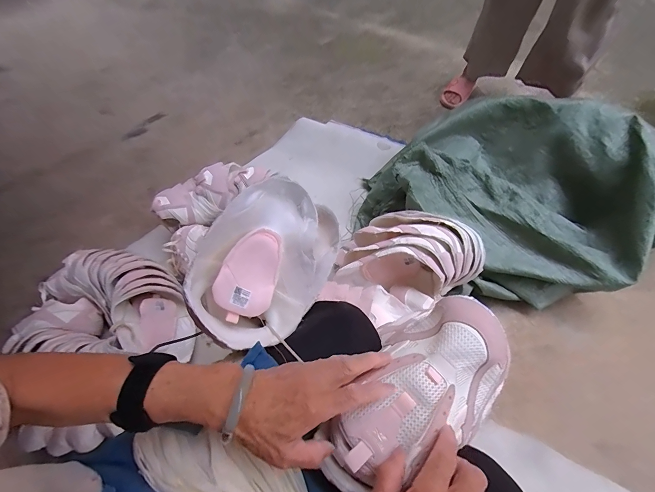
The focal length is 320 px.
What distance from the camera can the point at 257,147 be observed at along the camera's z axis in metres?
1.350

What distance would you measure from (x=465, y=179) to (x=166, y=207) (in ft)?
2.630

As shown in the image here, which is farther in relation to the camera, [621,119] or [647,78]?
[647,78]

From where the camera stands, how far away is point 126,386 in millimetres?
278

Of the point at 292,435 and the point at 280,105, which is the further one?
the point at 280,105

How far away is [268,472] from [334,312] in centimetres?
18.4

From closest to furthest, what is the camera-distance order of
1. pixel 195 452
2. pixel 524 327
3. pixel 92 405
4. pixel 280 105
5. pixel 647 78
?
pixel 92 405 < pixel 195 452 < pixel 524 327 < pixel 280 105 < pixel 647 78

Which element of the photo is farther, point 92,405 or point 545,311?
point 545,311

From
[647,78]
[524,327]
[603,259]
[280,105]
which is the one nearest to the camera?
[603,259]

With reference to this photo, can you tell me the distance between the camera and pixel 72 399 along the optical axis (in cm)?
27.0

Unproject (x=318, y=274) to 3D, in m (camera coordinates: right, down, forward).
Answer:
(-0.013, 0.039, 0.435)

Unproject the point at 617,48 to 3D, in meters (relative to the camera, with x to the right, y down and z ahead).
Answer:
(1.339, -0.913, 1.470)

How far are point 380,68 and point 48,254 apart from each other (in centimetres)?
150.1

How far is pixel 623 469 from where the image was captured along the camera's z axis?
25.89 inches

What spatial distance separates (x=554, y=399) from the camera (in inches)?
28.71

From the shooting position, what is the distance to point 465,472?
0.263 m

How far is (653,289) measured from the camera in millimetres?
860

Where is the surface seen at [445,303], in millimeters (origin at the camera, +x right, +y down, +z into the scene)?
(129, 63, 349)

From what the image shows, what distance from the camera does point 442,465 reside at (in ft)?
0.840

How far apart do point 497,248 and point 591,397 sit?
0.381 meters

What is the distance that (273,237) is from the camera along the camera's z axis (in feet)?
1.483

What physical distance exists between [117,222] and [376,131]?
1.021 m

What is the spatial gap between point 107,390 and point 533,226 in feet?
2.842
